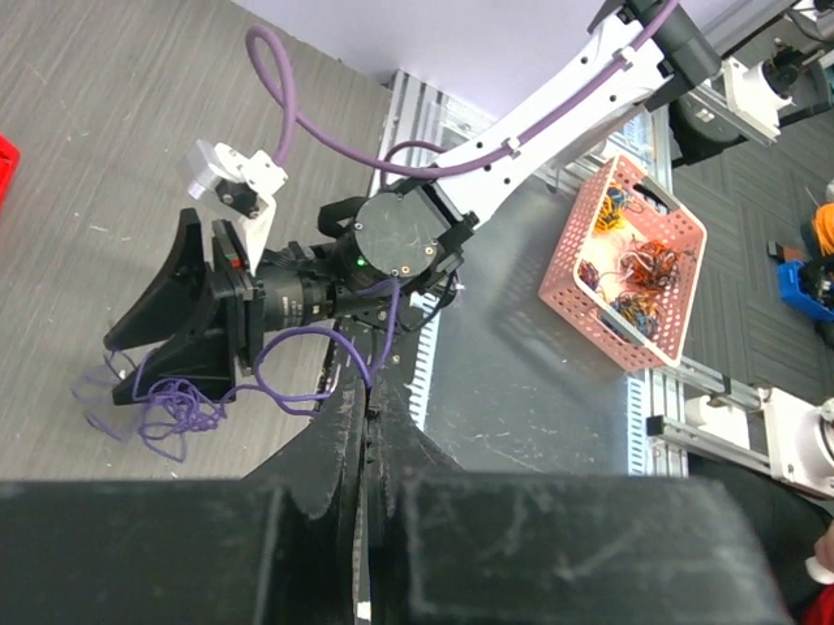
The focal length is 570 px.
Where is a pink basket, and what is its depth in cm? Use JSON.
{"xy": [637, 352], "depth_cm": 79.1}
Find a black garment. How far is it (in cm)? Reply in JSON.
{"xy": [787, 520], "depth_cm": 83.8}
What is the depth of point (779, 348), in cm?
258.2
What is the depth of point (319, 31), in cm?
78.6
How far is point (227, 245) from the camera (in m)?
0.364
